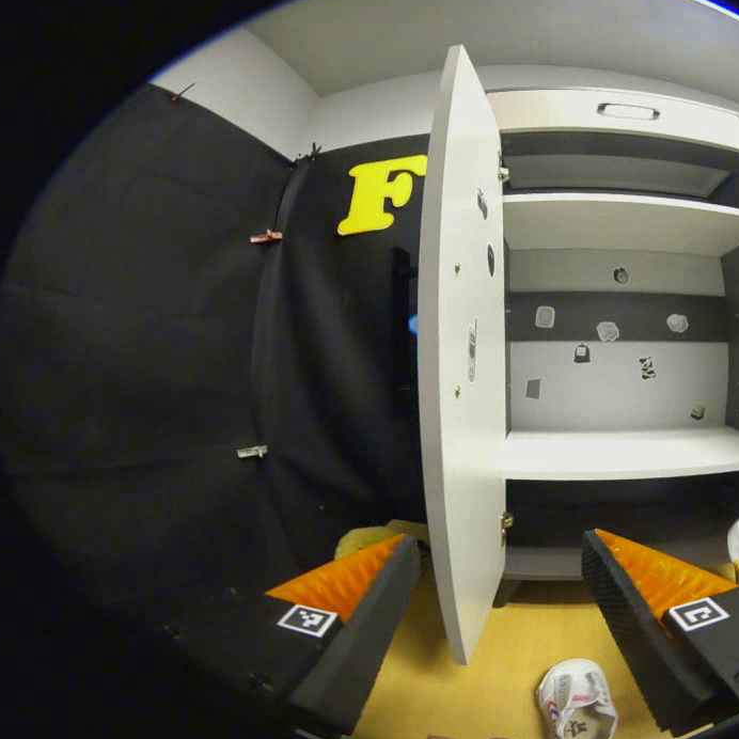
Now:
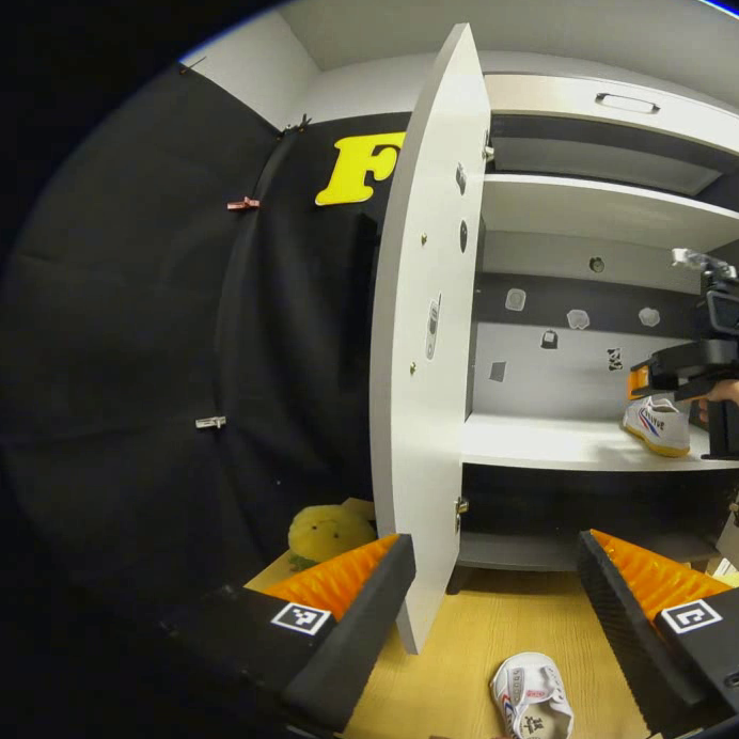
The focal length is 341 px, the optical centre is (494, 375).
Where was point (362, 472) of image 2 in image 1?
[415, 496]
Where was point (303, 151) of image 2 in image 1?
[318, 180]
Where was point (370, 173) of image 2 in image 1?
[388, 200]
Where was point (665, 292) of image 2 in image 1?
[690, 296]
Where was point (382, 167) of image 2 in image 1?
[400, 193]
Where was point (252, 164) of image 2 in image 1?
[269, 196]
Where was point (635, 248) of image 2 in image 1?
[656, 255]
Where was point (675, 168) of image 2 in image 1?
[684, 172]
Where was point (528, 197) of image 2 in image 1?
[546, 214]
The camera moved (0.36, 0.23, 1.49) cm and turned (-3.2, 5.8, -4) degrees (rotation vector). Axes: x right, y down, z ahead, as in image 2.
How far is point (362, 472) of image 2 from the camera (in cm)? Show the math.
Same point in image 1: (415, 496)
Lens distortion: too large to triangulate
Estimated depth ≈ 83.6 cm
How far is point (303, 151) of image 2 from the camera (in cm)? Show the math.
Same point in image 1: (318, 180)
Lens distortion: too large to triangulate
Estimated depth ≈ 75.9 cm
